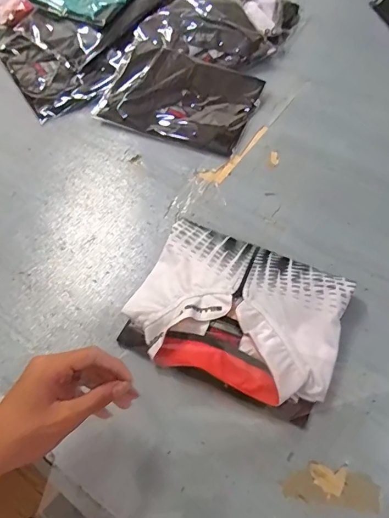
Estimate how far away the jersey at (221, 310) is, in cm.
46.7
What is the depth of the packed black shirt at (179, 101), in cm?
67.8
